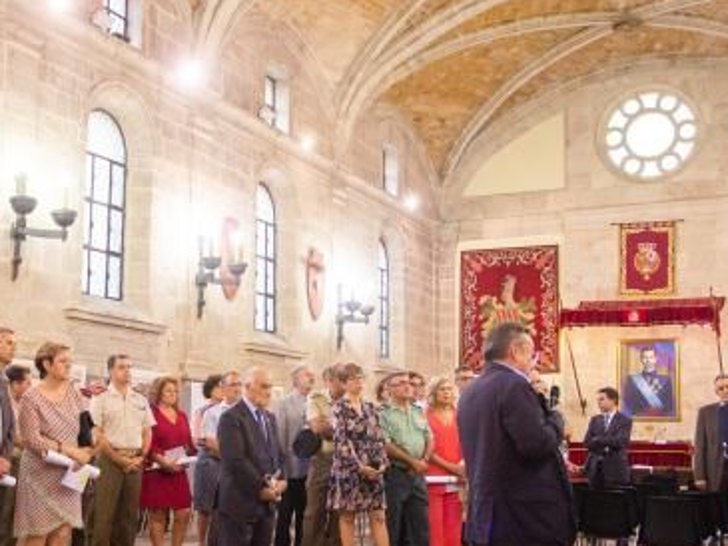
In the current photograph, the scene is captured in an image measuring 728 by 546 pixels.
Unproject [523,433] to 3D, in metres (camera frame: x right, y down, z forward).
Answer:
(0.60, 0.61, 3.75)

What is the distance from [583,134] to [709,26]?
3.17m

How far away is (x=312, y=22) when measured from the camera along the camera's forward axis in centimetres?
1623

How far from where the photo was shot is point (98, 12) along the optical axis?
12092mm

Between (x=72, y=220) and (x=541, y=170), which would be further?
(x=541, y=170)

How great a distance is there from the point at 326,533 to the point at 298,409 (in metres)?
1.19

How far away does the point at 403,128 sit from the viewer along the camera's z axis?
2036 cm

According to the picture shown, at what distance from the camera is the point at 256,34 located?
50.0 feet

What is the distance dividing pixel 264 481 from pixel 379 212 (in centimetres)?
1347

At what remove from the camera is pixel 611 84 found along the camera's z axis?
20.5 metres

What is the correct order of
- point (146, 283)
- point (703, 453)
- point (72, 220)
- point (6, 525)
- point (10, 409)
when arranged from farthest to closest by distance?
point (146, 283), point (72, 220), point (703, 453), point (6, 525), point (10, 409)

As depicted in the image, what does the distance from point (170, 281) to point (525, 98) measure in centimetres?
1074

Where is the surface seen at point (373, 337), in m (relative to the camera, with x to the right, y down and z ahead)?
(0.15, 1.24, 18.45)

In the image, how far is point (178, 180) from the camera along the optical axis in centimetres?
1306

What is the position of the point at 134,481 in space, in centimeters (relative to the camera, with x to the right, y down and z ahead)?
(-171, 155, 716)

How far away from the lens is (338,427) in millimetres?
6901

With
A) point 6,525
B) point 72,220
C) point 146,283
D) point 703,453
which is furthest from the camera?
point 146,283

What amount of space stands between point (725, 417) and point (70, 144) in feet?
25.7

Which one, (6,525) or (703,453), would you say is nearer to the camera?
(6,525)

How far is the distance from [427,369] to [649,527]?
14026 mm

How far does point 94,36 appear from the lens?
11697 millimetres

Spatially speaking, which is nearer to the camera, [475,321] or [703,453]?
[703,453]

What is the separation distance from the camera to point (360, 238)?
1814cm
